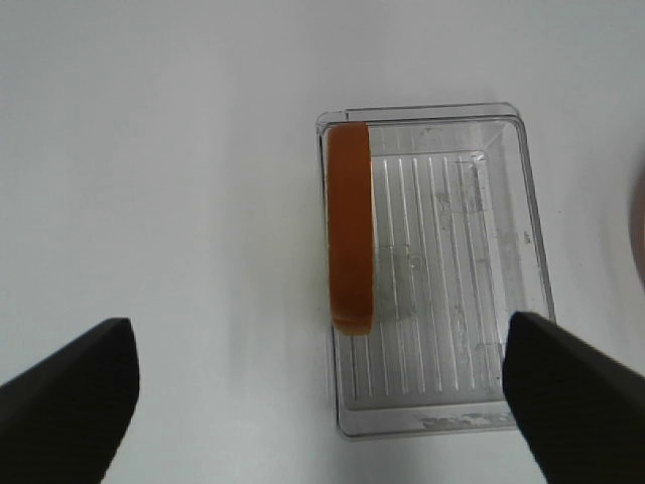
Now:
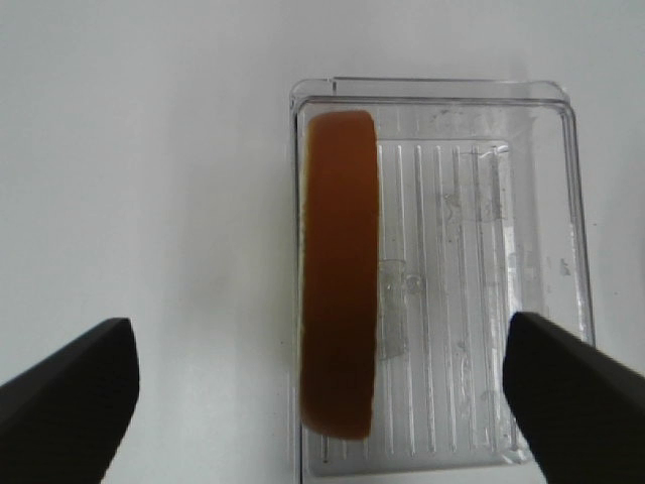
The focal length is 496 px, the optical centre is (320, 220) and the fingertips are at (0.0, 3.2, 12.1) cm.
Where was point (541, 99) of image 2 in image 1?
[498, 115]
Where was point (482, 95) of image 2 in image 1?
[455, 114]
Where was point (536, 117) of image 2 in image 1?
[502, 131]
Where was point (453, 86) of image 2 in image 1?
[434, 111]
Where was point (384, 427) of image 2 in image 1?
[400, 372]
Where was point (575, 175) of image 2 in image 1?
[528, 169]
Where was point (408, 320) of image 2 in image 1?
[414, 289]
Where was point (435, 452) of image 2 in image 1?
[442, 391]
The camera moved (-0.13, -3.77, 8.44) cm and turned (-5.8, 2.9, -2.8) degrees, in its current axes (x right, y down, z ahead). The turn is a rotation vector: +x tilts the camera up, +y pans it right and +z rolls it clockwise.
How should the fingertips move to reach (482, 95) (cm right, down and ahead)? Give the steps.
Same point in image 1: (455, 114)
Lens distortion: small
Without the rotation = (455, 114) rotated by (5.8, -2.9, 2.8) degrees = (438, 68)
Disparity in x = 438 - 482 = -44 px
Pixels from centre = 438 - 320 = 118 px
Depth = (focal length * move right - pixels from centre * move ahead) / disparity = (496 * (-0.13) - 118 * 8.44) / (-44) = (-64.48 - 995.92) / (-44) = -1060.4 / (-44) = 24.1 cm
Right of the camera = (x - centre x) * depth / focal length = (482 - 320) * 24.1 / 496 = 7.9 cm
Down from the camera = (y - centre y) * depth / focal length = (95 - 220) * 24.1 / 496 = -6.1 cm
Offset = (right, down, depth) - fingertips = (7.9, -6.1, 24.1) - (0.0, 3.2, 12.1) = (7.9, -9.3, 12.0) cm
Would the fingertips close on that exact spot? no
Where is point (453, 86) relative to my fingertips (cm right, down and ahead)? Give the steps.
Same point in image 1: (434, 111)
Lens distortion: small
Without the rotation = (434, 111) rotated by (5.8, -2.9, 2.8) degrees = (417, 64)
Disparity in x = 417 - 453 = -36 px
Pixels from centre = 417 - 320 = 97 px
Depth = (focal length * move right - pixels from centre * move ahead) / disparity = (496 * (-0.13) - 97 * 8.44) / (-36) = (-64.48 - 818.68) / (-36) = -883.16 / (-36) = 24.5 cm
Right of the camera = (x - centre x) * depth / focal length = (453 - 320) * 24.5 / 496 = 6.6 cm
Down from the camera = (y - centre y) * depth / focal length = (86 - 220) * 24.5 / 496 = -6.6 cm
Offset = (right, down, depth) - fingertips = (6.6, -6.6, 24.5) - (0.0, 3.2, 12.1) = (6.6, -9.8, 12.4) cm
Would the fingertips close on that exact spot? no
